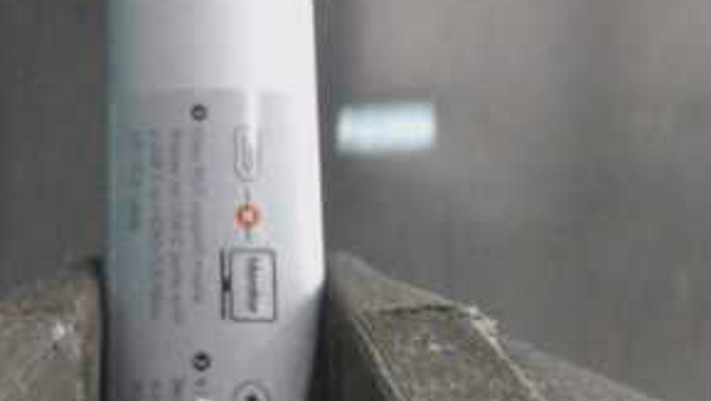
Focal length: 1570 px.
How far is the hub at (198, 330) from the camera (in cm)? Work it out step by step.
Physical span: about 2.0 cm
Edges: (108, 333), (319, 327)
Apparent span = sqrt((319 - 108)^2 + (333 - 327)^2) = 211 px
Distance from the camera = focal length * physical span / apparent span = 1570 * 2.0 / 211 = 14.9 cm
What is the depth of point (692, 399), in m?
0.30
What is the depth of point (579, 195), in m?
0.30
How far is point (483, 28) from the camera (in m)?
0.29
